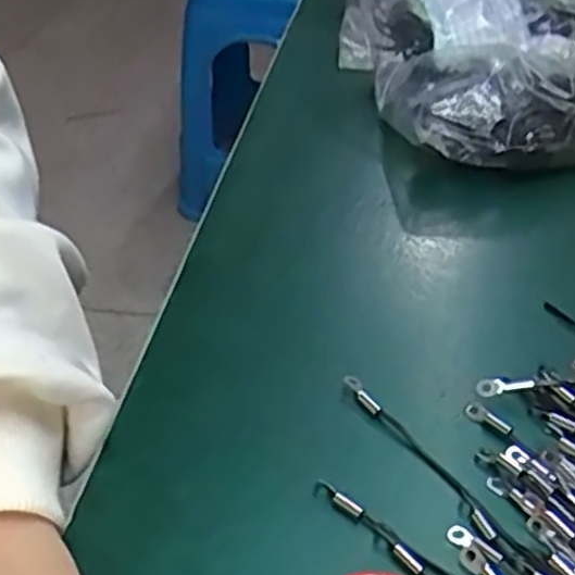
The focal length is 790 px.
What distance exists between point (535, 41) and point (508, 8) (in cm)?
2.7

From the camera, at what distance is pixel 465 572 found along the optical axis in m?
0.262

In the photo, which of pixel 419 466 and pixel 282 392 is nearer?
pixel 419 466

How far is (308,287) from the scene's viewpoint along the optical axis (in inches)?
15.35

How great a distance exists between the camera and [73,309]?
1.084 feet

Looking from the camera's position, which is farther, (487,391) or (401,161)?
(401,161)

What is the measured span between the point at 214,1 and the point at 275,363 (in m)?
1.402

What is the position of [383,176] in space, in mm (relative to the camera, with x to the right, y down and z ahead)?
(57, -64, 476)

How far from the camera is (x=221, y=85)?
1626mm

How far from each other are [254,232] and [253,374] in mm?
102

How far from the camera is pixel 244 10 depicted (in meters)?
1.621

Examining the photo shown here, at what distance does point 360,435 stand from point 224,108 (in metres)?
1.381

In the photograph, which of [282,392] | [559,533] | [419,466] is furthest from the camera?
[282,392]

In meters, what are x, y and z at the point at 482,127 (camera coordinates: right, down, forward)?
(0.108, -0.088, 0.443)

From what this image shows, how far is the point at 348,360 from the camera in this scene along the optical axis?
34.9 cm

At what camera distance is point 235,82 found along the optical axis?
1.627 metres

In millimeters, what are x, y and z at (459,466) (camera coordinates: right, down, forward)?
(67, 70, 299)

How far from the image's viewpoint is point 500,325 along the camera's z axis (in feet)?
1.200

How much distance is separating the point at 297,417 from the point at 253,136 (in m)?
0.236

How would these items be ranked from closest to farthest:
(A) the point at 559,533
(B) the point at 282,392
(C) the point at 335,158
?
1. (A) the point at 559,533
2. (B) the point at 282,392
3. (C) the point at 335,158

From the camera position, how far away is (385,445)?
12.28 inches

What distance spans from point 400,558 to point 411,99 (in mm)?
320
